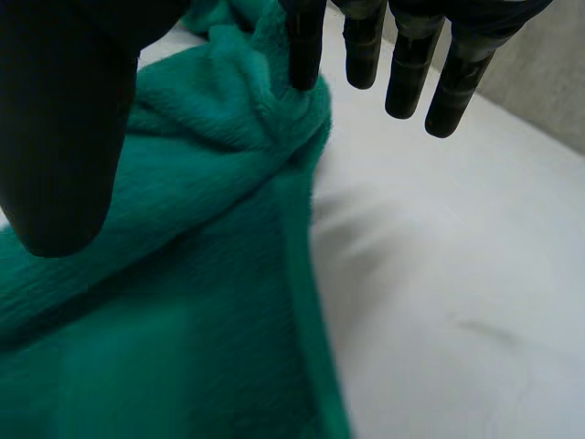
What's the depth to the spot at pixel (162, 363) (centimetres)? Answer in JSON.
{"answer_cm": 14.8}
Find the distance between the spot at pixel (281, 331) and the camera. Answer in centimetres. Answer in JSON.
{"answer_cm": 16.9}
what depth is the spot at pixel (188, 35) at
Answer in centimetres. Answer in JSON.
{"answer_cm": 40.4}
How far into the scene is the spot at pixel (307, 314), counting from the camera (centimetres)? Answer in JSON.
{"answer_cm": 17.9}
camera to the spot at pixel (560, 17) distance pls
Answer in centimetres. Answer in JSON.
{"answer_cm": 53.0}
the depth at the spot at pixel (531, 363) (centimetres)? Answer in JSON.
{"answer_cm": 20.2}
